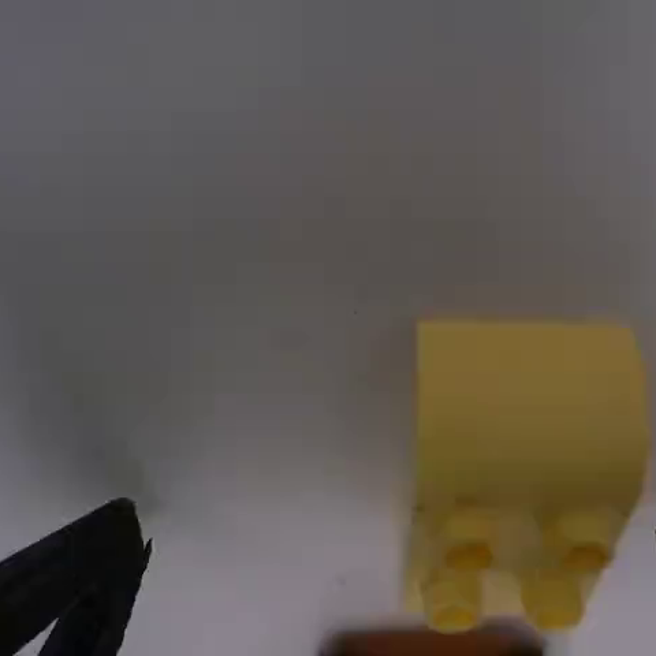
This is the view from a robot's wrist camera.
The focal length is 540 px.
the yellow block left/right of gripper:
right
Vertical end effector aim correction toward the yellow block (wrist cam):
up
